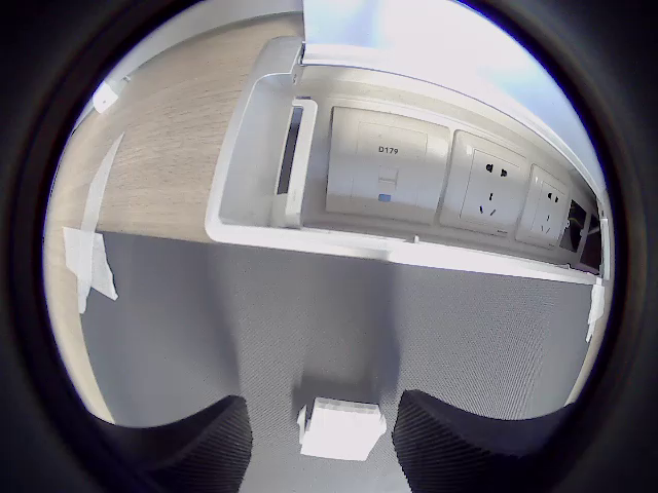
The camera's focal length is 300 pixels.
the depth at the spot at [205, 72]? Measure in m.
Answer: Approximately 0.101m.
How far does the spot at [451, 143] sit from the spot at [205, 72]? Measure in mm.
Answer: Approximately 178mm.
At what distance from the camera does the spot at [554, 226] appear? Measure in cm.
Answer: Approximately 20.7cm.
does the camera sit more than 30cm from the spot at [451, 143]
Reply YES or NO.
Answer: NO.
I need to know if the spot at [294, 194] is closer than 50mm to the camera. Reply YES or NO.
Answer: NO.
